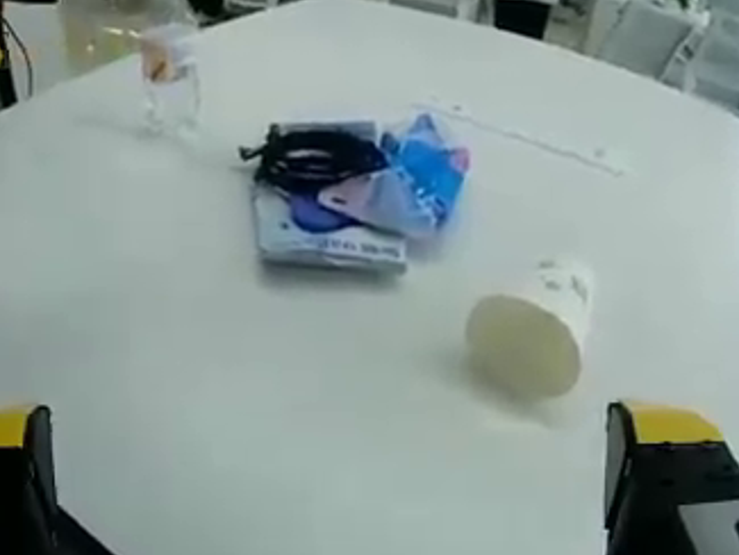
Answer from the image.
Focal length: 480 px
Query: More than 50cm between the camera and the white table @ (273, 419)? True or false?
Result: False
Query: How far away does the surface at (540, 183) sit from the point where this was shot? Report lengths in cm.
Result: Around 48.2cm
Query: depth of the surface at (71, 544)
Report lengths in cm.
Result: Around 17.8cm
Query: Would you say the surface at (349, 158) or the surface at (480, 260) is farther from the camera?
Result: The surface at (349, 158)
Query: What's the camera's distance to the surface at (433, 3)? Report lengths in cm.
Result: Around 225.2cm
Query: Is the surface at (712, 390) set back farther from the camera than the surface at (198, 199)? True or false?
Result: False
